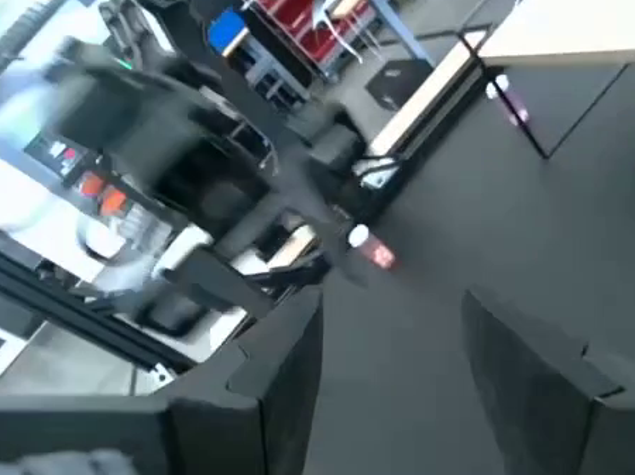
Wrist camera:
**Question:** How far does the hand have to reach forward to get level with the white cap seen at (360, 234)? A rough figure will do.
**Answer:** 42 cm forward.

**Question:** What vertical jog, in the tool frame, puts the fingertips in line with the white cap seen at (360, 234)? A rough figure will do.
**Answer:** 15 cm down.

